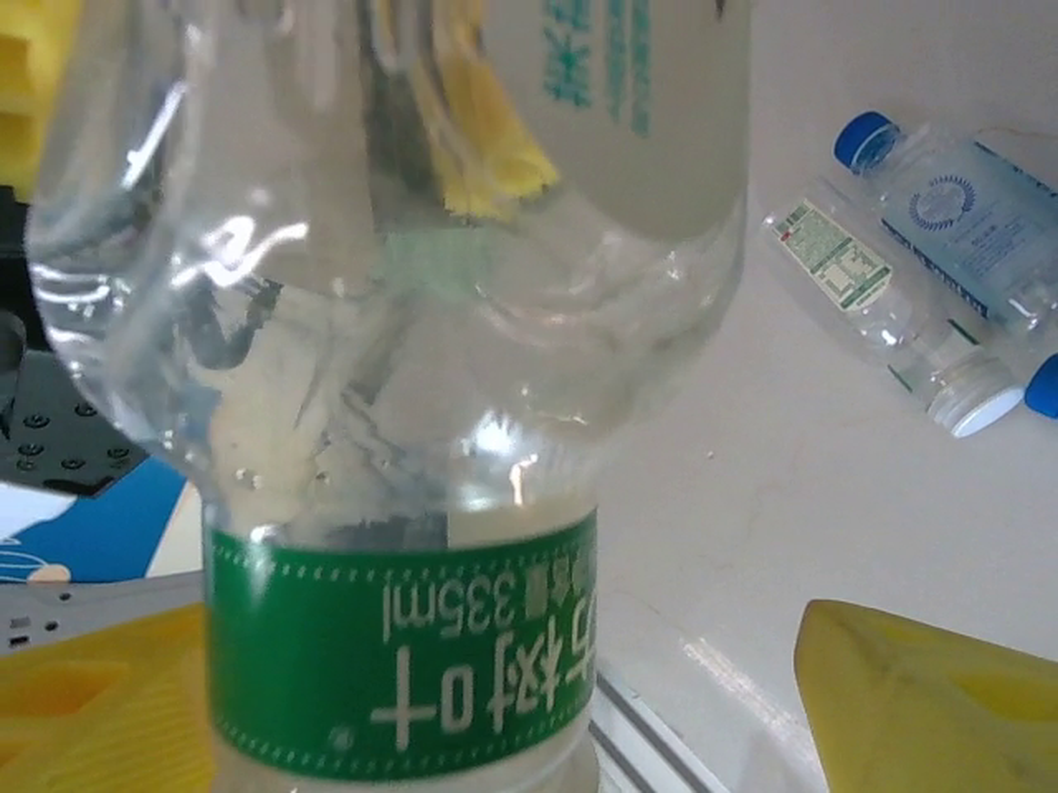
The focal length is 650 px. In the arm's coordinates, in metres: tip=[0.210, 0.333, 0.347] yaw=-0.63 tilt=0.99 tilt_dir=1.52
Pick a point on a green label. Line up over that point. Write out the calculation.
Green label: at (397, 661)
Spot straight below the gripper: (939, 609)
Gap right in the image ≈ 0.012 m (measured parallel to the ground, though from here the point appears left of the landing spot)
Gap up in the image ≈ -0.003 m
Image right, in the arm's axes = (cos(yaw), sin(yaw)) = (cos(-0.63), sin(-0.63)) = (0.808, -0.589)
Image up, in the arm's axes = (-sin(yaw), cos(yaw)) = (0.589, 0.808)
Move = gap right × image right + gap up × image up = 0.012 × (0.808, -0.589) + (-0.003) × (0.589, 0.808) = (0.008, -0.009) m
New position = tip + move = (0.210, 0.333) + (0.008, -0.009) = (0.218, 0.324) m
Distance to move = √(0.008² + (-0.009)²) = 0.012 m
Lined up before moving (within 0.02 m)? 0.012 < 0.02, so yes
